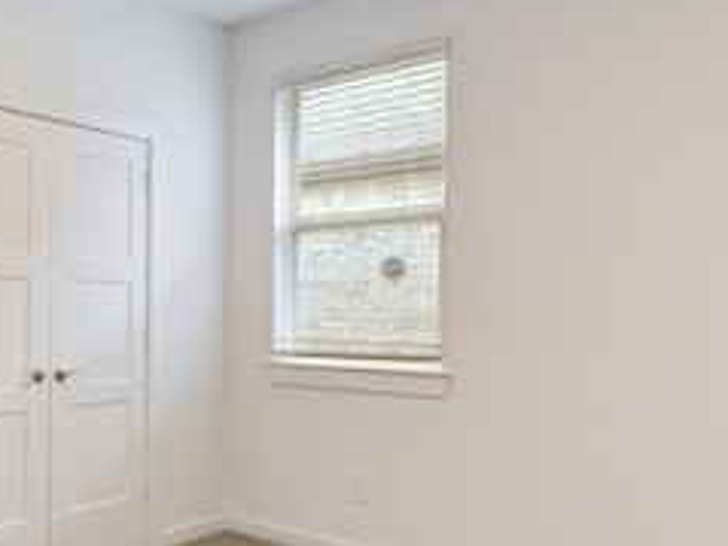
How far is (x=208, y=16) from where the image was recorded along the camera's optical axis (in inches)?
170

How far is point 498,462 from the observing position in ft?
12.1

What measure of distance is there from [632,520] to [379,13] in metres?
2.35

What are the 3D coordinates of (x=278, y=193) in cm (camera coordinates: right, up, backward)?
(-46, 40, -432)

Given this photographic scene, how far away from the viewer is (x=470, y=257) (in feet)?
12.4

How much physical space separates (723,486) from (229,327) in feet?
7.35

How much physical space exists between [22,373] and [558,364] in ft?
7.02

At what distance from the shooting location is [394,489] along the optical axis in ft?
12.8

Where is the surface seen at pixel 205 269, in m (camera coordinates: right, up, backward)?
(-0.84, 0.02, -4.33)

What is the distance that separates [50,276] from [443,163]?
1.76m

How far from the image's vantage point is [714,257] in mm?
3349

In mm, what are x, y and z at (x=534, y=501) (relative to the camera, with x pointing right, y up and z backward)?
(620, -913, -3605)

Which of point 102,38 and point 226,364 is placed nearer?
point 102,38

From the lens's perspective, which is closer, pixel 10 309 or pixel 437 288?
pixel 10 309

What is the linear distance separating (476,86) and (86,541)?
2.58 metres

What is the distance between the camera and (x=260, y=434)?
14.1ft

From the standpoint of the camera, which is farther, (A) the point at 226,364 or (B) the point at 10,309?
(A) the point at 226,364

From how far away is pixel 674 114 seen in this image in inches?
135

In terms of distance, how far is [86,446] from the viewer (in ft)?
11.8

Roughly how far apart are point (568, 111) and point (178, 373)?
206 centimetres

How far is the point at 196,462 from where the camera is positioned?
425 cm
